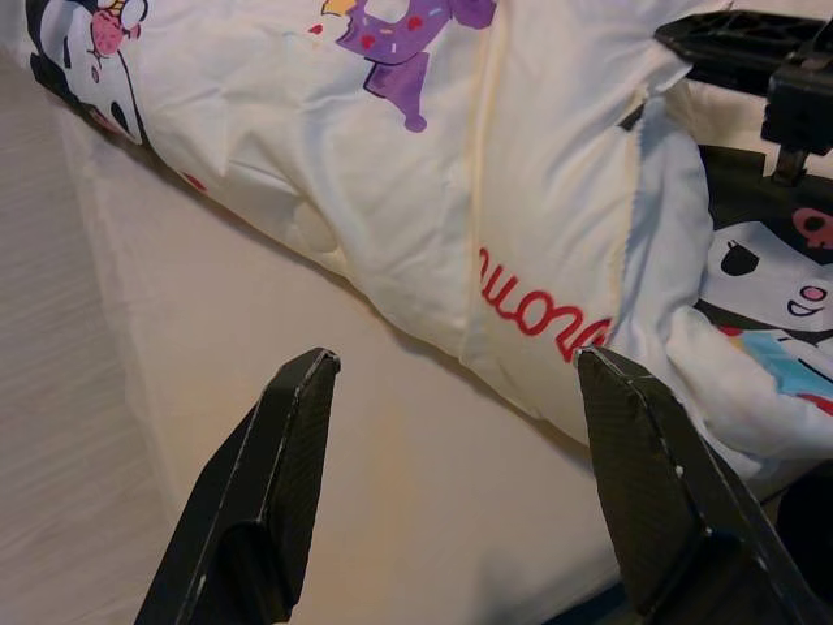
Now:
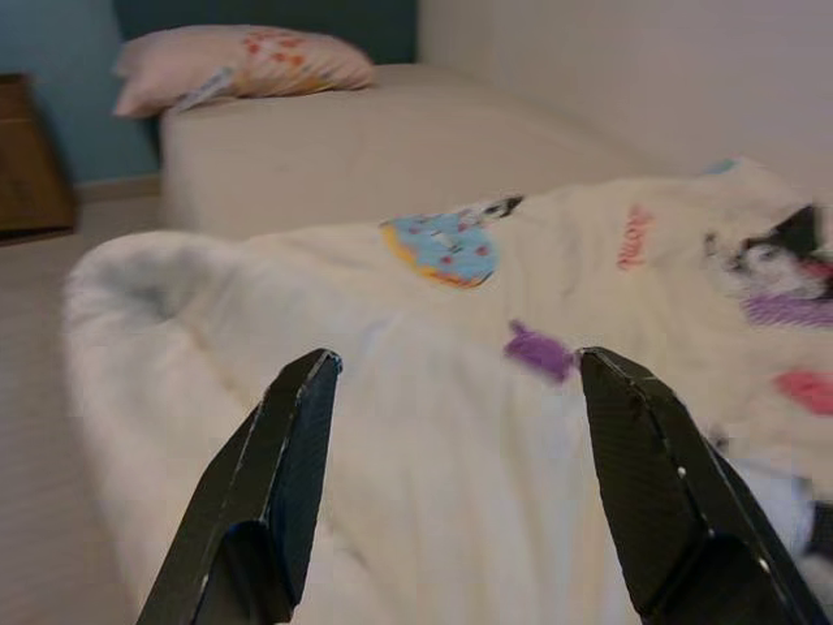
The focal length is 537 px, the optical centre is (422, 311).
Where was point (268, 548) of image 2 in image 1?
on the gripper
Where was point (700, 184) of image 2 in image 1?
out of view
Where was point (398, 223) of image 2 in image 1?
out of view
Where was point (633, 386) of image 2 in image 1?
on the gripper
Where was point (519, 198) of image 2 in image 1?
out of view
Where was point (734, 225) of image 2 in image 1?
out of view
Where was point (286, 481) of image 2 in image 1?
on the gripper
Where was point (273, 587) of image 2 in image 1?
on the gripper
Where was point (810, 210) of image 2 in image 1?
out of view
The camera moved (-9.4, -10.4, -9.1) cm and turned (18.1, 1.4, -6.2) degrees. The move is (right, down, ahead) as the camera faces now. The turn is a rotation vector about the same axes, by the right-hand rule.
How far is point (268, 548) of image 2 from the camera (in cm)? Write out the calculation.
Same point in image 1: it moves with the camera, so can't triangulate
Depth: about 7.0 cm
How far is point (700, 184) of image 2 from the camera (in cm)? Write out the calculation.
Same point in image 1: out of view, so can't triangulate
Depth: about 83.4 cm
